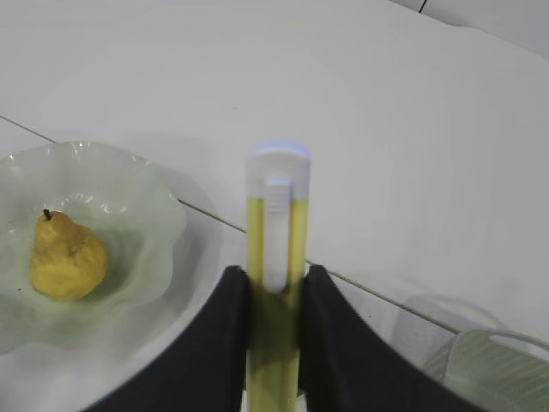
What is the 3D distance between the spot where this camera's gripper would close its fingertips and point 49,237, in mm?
308

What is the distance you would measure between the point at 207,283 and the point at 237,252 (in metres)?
0.048

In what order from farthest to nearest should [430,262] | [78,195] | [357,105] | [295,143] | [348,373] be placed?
[357,105]
[295,143]
[430,262]
[78,195]
[348,373]

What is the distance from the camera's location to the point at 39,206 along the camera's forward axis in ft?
1.480

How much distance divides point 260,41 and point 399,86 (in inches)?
9.23

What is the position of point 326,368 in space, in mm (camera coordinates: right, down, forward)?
(9, 32, 76)

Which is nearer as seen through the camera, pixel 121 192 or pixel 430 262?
pixel 121 192

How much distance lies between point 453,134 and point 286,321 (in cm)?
60.0

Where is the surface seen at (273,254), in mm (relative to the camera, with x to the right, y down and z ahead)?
(-1, 16, 106)

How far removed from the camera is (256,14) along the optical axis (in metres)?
0.719

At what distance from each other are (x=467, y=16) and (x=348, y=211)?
1.737 feet

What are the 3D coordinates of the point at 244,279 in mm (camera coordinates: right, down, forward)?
(-8, 23, 106)

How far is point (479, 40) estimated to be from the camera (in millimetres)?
782

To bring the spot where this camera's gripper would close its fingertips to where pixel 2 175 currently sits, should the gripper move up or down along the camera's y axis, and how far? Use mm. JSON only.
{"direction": "up", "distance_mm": 39}

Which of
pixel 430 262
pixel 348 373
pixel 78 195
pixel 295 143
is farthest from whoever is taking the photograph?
pixel 295 143

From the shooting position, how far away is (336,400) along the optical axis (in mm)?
64

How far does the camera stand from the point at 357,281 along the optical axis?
1.569 feet

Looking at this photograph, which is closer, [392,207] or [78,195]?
[78,195]

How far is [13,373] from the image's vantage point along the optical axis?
14.72 inches

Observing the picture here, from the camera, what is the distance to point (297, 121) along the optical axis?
23.60 inches

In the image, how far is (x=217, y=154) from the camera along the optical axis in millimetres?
544

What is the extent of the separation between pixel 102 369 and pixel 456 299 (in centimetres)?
38.1

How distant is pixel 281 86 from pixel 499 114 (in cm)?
35.3

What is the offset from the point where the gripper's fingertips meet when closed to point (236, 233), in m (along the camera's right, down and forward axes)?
(-0.045, 0.025, 0.366)

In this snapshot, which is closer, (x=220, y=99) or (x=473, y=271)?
(x=473, y=271)

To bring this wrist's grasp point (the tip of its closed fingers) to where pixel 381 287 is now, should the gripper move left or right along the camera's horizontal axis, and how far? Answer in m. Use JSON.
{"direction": "right", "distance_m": 0.120}

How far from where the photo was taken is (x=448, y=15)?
2.696ft
